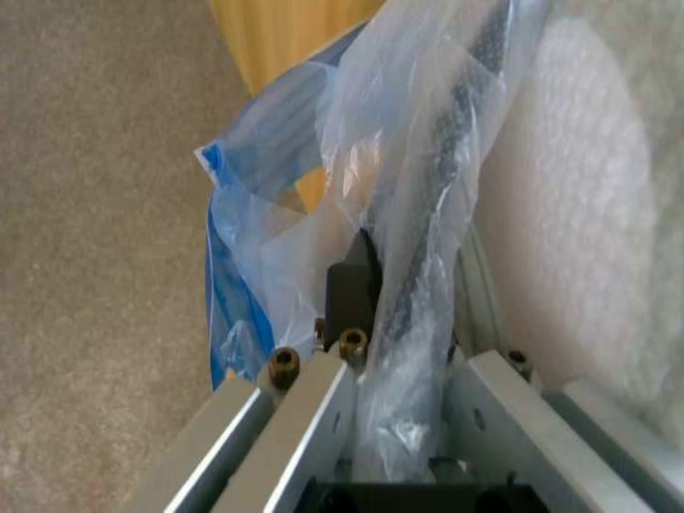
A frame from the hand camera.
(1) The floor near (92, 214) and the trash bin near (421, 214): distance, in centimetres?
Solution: Roughly 50.6 centimetres.
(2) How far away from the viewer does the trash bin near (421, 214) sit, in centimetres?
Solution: I'd estimate 9.9 centimetres.
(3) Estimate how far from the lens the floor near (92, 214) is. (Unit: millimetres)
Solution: It's 459 millimetres away.
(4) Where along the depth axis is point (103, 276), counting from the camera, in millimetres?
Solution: 439 millimetres from the camera.
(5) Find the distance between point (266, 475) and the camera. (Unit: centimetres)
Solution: 6.3 centimetres.
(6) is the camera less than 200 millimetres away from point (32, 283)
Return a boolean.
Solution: false
